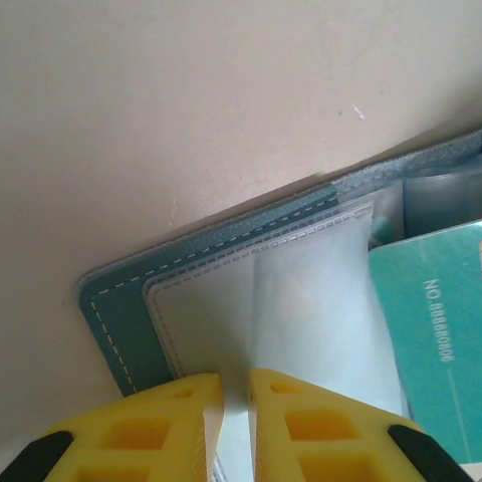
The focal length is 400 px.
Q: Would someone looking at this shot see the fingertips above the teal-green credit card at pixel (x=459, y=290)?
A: no
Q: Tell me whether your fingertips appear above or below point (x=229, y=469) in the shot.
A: above
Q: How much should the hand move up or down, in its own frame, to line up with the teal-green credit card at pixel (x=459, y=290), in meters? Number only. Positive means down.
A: -0.024
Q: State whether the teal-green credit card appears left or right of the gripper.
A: right
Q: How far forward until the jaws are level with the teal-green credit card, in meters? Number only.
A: 0.005
